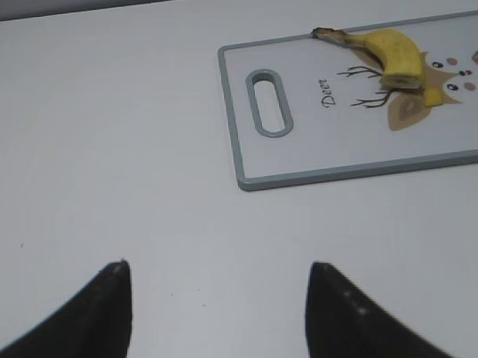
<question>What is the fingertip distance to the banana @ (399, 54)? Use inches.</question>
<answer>17.7 in</answer>
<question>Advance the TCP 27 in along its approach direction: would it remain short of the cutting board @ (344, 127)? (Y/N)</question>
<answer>N</answer>
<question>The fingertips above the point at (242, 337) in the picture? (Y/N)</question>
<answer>Y</answer>
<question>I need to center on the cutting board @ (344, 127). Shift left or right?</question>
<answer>Right</answer>
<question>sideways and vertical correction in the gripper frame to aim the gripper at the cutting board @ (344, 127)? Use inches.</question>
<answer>Right 5.4 in, down 1.5 in</answer>
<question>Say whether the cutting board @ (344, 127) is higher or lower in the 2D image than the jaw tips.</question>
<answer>Higher</answer>
